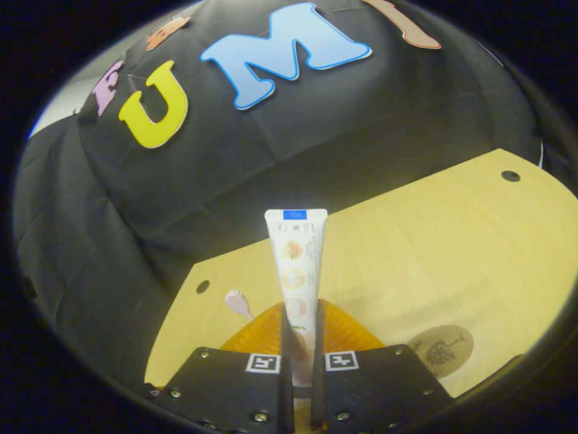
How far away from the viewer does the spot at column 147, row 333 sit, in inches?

23.6 inches

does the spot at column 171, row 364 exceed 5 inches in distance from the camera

Yes

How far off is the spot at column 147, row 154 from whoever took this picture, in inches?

20.4 inches

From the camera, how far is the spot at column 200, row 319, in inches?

17.6 inches

